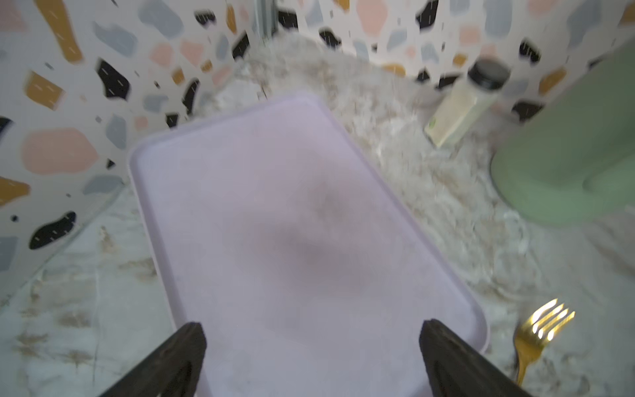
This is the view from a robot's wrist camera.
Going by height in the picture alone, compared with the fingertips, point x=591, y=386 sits lower.
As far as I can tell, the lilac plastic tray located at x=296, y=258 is 24.9 centimeters from the camera.
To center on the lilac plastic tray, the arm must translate left.
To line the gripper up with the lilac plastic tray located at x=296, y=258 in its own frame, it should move 2.0 centimeters left and 7.6 centimeters down.
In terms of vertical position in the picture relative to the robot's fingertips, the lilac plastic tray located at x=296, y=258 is further up.
